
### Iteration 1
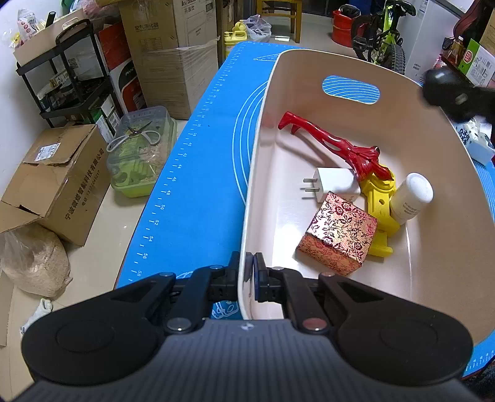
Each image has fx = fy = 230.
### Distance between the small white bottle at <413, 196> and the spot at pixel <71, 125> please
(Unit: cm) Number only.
105.7

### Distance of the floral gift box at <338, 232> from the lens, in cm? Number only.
19.0


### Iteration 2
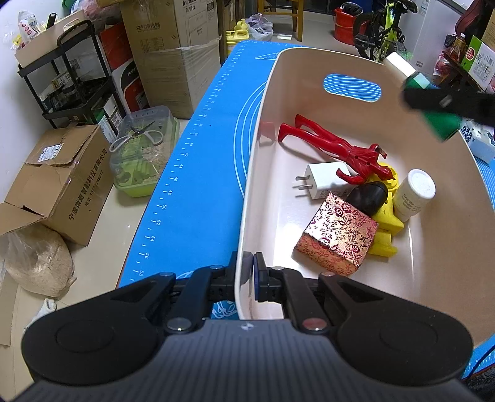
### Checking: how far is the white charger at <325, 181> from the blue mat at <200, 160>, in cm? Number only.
15.4

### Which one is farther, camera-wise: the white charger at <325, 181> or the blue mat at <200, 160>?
blue mat


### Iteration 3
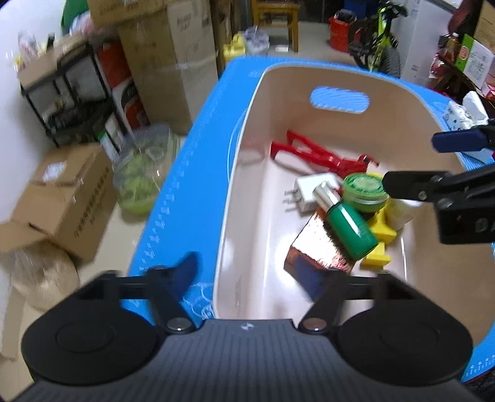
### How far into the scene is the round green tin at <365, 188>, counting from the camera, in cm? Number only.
20.3

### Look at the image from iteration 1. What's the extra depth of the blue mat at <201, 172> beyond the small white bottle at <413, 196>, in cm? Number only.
8.9

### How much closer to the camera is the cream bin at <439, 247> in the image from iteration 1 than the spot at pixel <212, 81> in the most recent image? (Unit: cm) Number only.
87.1

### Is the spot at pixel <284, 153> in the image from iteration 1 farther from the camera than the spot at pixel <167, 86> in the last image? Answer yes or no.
no

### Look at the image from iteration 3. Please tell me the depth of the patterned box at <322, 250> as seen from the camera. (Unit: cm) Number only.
19.4

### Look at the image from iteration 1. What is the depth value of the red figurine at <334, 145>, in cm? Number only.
25.0

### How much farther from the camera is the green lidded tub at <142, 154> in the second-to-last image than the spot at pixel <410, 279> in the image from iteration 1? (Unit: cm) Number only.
50.7

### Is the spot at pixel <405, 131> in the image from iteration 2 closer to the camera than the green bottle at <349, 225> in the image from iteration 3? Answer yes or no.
no

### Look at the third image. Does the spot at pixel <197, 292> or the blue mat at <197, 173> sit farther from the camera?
blue mat at <197, 173>

